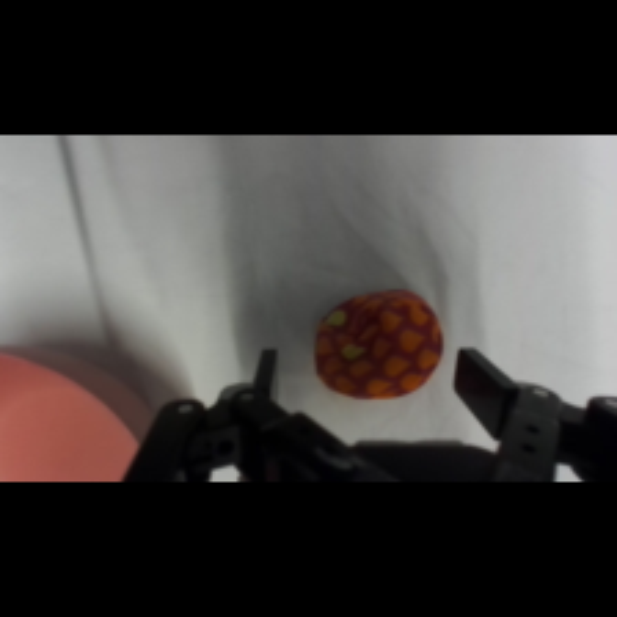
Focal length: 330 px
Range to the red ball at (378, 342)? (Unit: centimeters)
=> 16.2
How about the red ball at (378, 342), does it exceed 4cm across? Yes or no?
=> yes
